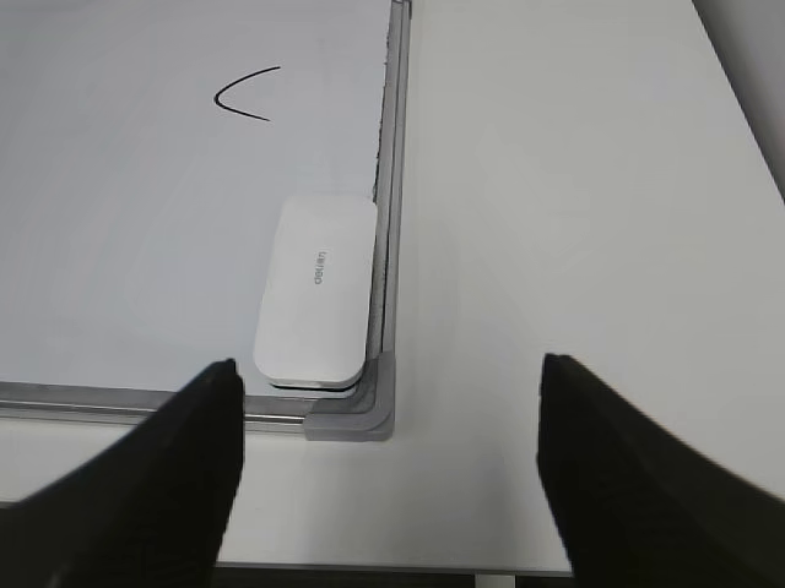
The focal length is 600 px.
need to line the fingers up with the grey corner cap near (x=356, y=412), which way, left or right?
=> left
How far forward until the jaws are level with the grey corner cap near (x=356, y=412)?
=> 16cm
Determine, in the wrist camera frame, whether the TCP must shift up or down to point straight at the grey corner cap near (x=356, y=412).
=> down
